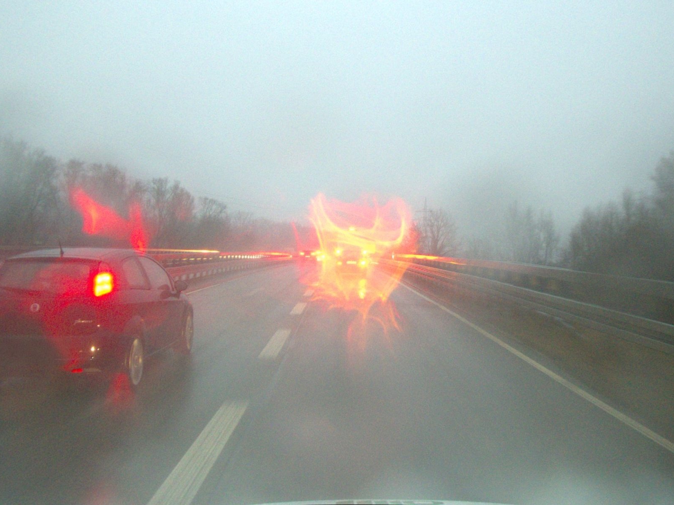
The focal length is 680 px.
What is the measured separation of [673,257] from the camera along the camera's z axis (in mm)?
13724

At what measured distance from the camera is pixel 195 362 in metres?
9.04

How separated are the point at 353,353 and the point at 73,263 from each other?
4760mm

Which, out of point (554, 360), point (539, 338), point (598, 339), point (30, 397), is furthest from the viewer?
point (539, 338)

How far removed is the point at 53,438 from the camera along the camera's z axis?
5328 millimetres

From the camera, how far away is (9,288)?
5719mm

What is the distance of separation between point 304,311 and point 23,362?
1081 centimetres

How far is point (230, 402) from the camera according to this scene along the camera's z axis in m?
6.49

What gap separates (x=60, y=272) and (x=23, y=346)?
70cm

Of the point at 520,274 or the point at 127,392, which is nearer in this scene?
the point at 127,392

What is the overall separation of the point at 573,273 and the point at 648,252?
4.74 meters

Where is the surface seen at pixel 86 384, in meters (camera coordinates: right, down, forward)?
(-2.14, 1.08, 5.88)

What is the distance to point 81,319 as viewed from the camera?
576 centimetres

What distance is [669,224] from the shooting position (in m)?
14.5

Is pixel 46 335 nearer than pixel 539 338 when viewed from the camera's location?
Yes

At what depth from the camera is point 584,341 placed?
1030cm

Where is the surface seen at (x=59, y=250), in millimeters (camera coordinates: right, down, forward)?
(-2374, -18, 5894)

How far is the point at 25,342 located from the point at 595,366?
676 centimetres

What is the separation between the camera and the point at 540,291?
13.7 m

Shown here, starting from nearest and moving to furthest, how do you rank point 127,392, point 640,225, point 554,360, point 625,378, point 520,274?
point 127,392 < point 625,378 < point 554,360 < point 640,225 < point 520,274

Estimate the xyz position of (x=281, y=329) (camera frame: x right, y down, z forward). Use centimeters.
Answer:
(-100, 132, 1231)

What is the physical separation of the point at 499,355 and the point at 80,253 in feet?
20.2
